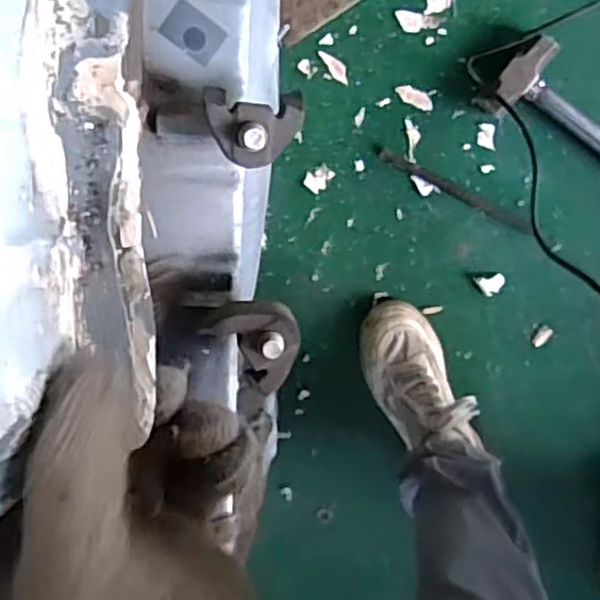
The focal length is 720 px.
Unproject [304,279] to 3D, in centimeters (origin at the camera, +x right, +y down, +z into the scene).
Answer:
(0.6, -3.1, 95.9)

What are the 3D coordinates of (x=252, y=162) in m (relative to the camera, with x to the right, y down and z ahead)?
(-0.026, -0.076, 0.387)

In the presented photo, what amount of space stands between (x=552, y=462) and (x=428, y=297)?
26.2cm

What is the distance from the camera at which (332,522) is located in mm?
1069

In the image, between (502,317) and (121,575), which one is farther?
(502,317)

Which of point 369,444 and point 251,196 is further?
point 369,444

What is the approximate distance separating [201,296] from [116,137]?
0.241 meters

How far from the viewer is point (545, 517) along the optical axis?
95.8cm

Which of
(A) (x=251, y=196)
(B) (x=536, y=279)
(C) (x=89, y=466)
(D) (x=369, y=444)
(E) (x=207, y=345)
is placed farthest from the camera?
(D) (x=369, y=444)

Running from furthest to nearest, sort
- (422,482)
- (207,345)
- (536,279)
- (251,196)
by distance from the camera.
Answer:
(536,279) → (422,482) → (251,196) → (207,345)

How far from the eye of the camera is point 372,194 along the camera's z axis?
3.027 ft

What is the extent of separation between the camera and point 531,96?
0.843 metres

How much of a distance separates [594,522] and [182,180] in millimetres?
774

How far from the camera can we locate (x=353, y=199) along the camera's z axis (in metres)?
0.927

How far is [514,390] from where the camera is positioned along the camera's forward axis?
95.1cm

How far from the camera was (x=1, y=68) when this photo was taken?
200mm

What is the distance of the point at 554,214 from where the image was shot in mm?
908

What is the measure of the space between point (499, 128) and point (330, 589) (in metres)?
0.697

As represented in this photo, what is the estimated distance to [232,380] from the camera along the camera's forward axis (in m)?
0.485

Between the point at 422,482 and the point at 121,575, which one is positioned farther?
the point at 422,482

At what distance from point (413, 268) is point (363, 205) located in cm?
10.5

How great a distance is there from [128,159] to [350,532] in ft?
3.055

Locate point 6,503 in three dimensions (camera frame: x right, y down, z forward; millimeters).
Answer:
(-85, 58, 217)
